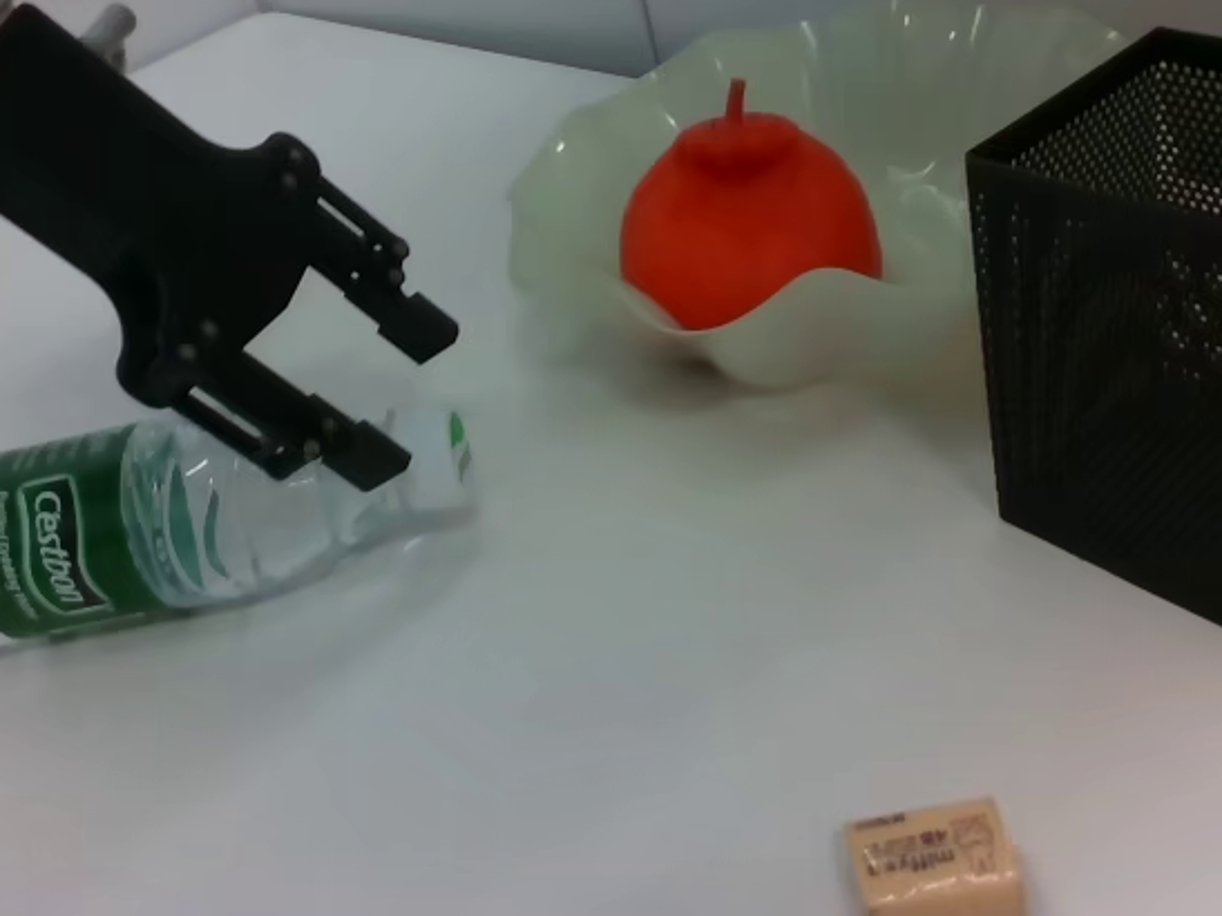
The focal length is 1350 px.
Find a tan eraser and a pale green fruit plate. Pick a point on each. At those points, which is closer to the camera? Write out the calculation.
Tan eraser: at (934, 856), depth ≈ 27.7 cm
Pale green fruit plate: at (914, 32), depth ≈ 51.1 cm
Compare the depths: 27.7 < 51.1
Closer: tan eraser
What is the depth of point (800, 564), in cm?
37.3
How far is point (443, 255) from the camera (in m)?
0.586
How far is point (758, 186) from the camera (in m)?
0.433
